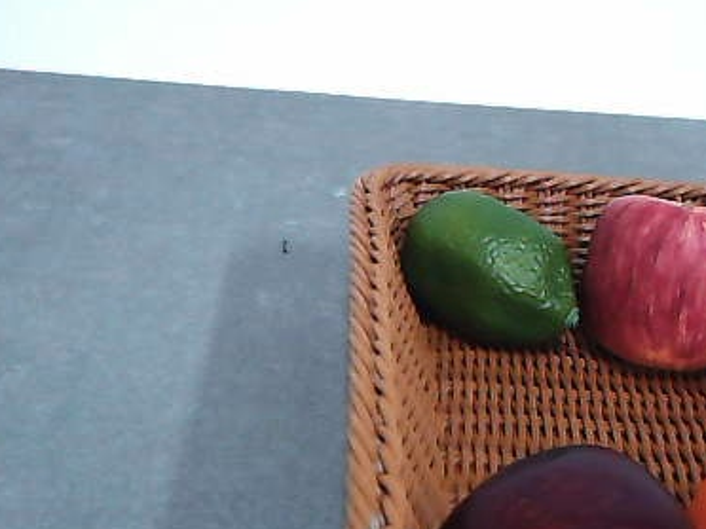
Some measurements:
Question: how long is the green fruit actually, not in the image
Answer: approx. 8.0 cm

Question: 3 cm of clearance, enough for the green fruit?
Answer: nope

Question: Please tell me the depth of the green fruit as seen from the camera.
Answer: approx. 34.6 cm

